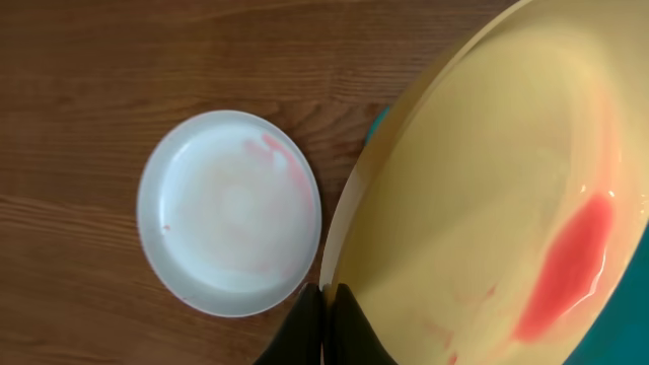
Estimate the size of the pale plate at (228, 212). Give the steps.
Real size ≈ 18.5 cm
Edges: (229, 111), (229, 316)
Size in pixels = 316 - 111 = 205 px
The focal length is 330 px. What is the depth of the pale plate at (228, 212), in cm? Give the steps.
Distance = focal length * real size / size in pixels = 330 * 18.5 / 205 = 29.8 cm
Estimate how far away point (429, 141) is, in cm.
9.6
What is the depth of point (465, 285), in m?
0.11
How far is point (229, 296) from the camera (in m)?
0.31
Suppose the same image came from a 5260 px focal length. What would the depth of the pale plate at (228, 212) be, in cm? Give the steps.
Distance = focal length * real size / size in pixels = 5260 * 18.5 / 205 = 474.7 cm
